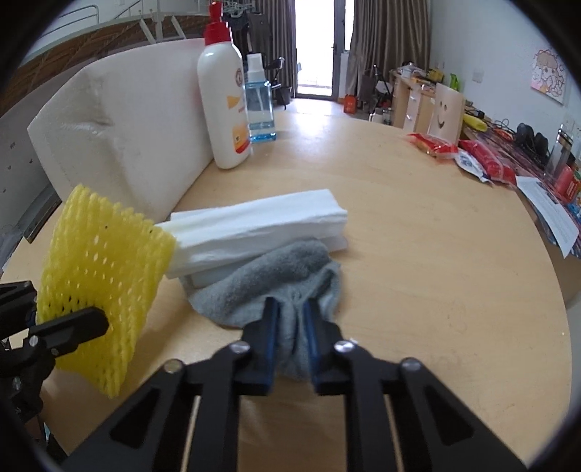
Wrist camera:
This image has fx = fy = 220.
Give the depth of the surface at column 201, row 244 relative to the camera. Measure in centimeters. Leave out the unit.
11.8
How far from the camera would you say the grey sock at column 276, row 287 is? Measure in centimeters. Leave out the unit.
12.9
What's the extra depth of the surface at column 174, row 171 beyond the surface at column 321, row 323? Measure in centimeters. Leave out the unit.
8.5
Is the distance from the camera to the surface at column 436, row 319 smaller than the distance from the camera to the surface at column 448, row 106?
yes
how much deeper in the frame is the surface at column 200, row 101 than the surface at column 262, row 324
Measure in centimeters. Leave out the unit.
8.9
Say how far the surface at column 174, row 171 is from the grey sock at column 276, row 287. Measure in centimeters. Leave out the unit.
14.9
